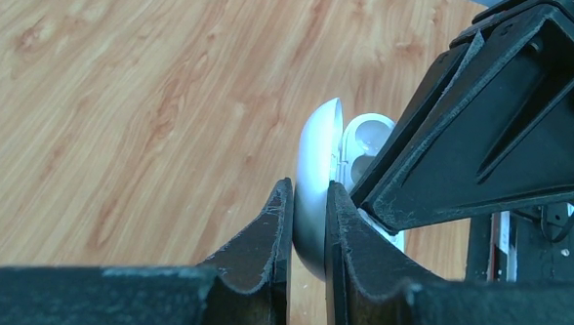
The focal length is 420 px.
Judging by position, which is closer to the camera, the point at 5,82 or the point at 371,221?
the point at 371,221

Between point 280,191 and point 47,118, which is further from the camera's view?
point 47,118

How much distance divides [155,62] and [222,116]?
0.11 m

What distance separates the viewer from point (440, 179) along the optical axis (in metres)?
0.13

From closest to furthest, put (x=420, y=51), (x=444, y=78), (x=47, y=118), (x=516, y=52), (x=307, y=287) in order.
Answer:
(x=516, y=52)
(x=444, y=78)
(x=307, y=287)
(x=47, y=118)
(x=420, y=51)

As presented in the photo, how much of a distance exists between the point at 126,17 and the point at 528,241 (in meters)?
0.56

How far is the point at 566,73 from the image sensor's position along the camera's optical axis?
0.12 metres

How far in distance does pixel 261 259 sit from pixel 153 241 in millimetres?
359

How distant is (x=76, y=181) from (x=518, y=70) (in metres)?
0.42

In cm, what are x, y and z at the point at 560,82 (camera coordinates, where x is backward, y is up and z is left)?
(-12.4, 2.5, -8.5)

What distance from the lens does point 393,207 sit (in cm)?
12.6

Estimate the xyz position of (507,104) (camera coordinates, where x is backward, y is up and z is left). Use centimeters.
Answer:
(-12.9, 1.8, -7.0)

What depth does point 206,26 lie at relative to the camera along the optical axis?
0.55m

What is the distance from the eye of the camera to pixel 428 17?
2.058ft

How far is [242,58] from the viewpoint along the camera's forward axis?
536mm

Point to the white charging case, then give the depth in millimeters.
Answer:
(319,147), 141 millimeters

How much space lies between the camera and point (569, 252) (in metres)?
0.47

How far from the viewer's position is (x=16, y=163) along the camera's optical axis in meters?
0.43
